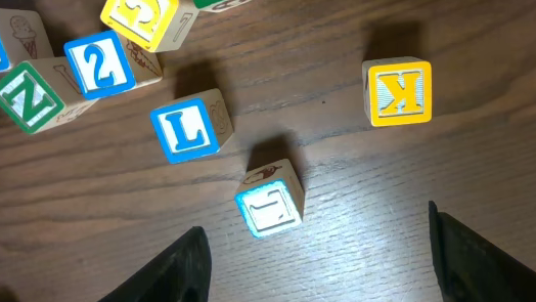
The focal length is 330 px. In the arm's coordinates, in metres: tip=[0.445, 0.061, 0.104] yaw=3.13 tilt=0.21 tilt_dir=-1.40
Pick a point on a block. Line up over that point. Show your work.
Block: pixel (17, 38)
Where the gripper would land: (318, 144)
Error right in the image ≈ -0.157 m
Error up in the image ≈ 0.062 m
Image right, in the arm's axes = (cos(yaw), sin(yaw)) = (cos(3.13), sin(3.13)) = (-1.000, 0.012)
Image up, in the arm's axes = (-sin(yaw), cos(yaw)) = (-0.012, -1.000)
Move = error right × image right + error up × image up = -0.157 × (-1.000, 0.012) + 0.062 × (-0.012, -1.000) = (0.156, -0.064) m
New position = tip + move = (0.445, 0.061) + (0.156, -0.064) = (0.601, -0.003) m
Length of the move = √(0.156² + (-0.064)²) = 0.169 m
Lined up to begin with (within 0.02 m)? 0.169 ≥ 0.02, so no
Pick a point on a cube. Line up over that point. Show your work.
Cube: pixel (397, 77)
Where the gripper would land: (318, 144)
Error right in the image ≈ 0.037 m
Error up in the image ≈ 0.043 m
Image right, in the arm's axes = (cos(yaw), sin(yaw)) = (cos(3.13), sin(3.13)) = (-1.000, 0.012)
Image up, in the arm's axes = (-sin(yaw), cos(yaw)) = (-0.012, -1.000)
Move = error right × image right + error up × image up = 0.037 × (-1.000, 0.012) + 0.043 × (-0.012, -1.000) = (-0.038, -0.043) m
New position = tip + move = (0.445, 0.061) + (-0.038, -0.043) = (0.407, 0.018) m
Length of the move = √((-0.038)² + (-0.043)²) = 0.057 m
Lined up to begin with (within 0.02 m)? 0.057 ≥ 0.02, so no
